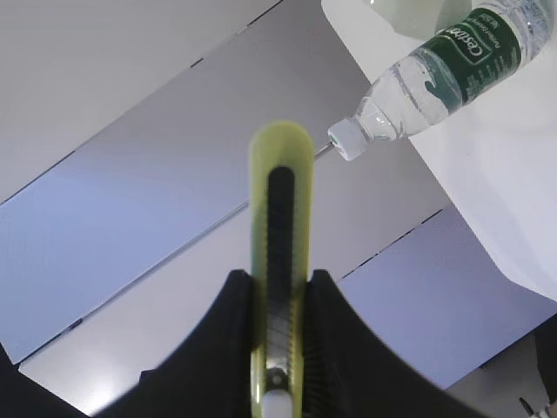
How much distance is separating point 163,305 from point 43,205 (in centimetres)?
50.0

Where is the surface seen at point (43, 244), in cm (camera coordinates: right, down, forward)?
(-76.2, 16.7, 138.6)

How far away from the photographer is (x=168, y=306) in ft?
4.644

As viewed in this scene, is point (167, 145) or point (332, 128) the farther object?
point (167, 145)

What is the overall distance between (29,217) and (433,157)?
1256mm

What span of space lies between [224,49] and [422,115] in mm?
1176

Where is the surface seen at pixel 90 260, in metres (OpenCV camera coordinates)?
(-0.616, 0.222, 1.395)

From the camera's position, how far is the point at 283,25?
1.404 metres

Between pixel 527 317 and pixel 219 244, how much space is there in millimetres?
1079

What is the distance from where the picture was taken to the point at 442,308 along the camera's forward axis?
4.789 ft

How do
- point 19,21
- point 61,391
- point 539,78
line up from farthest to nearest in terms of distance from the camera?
point 61,391 > point 19,21 > point 539,78

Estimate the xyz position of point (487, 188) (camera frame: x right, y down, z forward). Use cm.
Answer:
(29.8, -0.6, 61.8)

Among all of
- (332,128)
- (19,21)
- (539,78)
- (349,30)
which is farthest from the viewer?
(19,21)

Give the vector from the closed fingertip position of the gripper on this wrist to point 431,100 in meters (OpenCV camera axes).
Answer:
(0.115, -0.095, 0.203)

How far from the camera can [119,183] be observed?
4.581 ft

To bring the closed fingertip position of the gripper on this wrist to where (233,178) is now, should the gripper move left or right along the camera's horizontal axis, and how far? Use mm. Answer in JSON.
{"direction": "left", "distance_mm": 153}

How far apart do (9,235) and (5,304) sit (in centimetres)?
22.2

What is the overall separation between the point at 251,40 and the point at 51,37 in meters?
0.601

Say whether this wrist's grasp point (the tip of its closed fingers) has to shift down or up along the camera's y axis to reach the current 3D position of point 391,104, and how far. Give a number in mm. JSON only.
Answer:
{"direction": "up", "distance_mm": 93}

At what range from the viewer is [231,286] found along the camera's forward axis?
105mm

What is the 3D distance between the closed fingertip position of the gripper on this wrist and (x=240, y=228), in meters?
1.309

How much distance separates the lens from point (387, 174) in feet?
4.702

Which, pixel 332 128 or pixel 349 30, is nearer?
pixel 332 128

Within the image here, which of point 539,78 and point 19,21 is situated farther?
point 19,21

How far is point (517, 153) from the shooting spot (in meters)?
0.481

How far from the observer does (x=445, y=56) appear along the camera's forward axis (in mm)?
317

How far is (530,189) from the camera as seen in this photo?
1.654ft
